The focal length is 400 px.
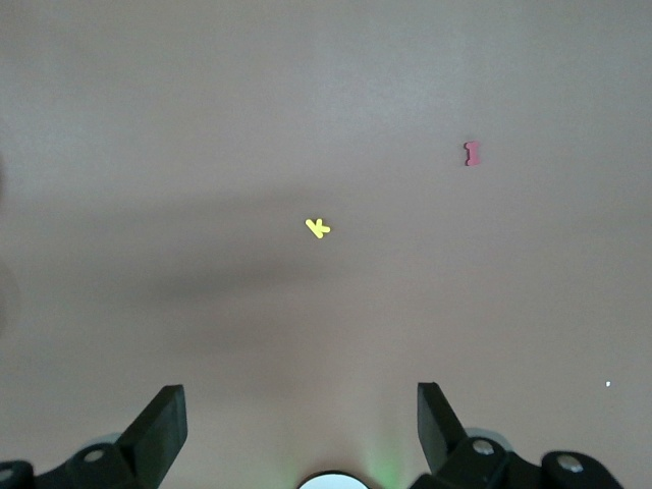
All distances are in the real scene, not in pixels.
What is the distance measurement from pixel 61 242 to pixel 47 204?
2.30 inches

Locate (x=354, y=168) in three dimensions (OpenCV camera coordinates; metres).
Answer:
(0.036, -0.109, 0.553)

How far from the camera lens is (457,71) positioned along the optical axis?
1.711 feet

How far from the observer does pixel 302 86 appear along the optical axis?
1.719 feet

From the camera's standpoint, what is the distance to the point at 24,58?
511 mm

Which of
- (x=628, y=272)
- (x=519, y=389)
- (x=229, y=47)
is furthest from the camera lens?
(x=519, y=389)

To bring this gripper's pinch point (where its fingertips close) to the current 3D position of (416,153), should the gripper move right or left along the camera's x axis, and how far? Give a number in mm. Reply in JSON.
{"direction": "right", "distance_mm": 134}

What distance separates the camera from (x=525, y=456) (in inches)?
27.09

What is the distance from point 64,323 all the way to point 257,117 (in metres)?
0.438

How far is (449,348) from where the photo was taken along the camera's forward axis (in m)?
0.630

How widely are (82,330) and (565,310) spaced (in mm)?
761

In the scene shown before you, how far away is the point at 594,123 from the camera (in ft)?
1.775

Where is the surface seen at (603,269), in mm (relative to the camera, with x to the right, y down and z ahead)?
(422, 36, 598)

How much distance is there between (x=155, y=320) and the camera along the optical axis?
0.610 metres

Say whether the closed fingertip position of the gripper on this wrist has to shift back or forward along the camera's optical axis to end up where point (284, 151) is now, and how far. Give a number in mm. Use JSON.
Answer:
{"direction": "forward", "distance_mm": 382}

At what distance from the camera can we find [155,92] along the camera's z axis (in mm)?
523

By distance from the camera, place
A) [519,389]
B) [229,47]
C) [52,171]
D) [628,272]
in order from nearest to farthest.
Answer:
[229,47], [52,171], [628,272], [519,389]

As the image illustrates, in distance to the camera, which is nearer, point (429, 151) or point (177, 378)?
point (429, 151)

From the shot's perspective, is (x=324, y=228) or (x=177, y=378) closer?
(x=324, y=228)

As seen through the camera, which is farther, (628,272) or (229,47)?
(628,272)

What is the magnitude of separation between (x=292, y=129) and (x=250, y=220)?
5.58 inches

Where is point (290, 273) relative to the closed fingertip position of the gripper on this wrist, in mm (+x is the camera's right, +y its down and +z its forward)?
(-45, -19, 430)

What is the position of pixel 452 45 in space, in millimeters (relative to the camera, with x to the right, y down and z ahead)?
(164, -263, 513)

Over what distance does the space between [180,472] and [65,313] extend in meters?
0.336

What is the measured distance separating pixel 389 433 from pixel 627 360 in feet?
1.342

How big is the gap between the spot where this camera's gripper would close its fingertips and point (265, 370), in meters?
0.501

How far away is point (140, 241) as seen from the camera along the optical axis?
0.577 metres
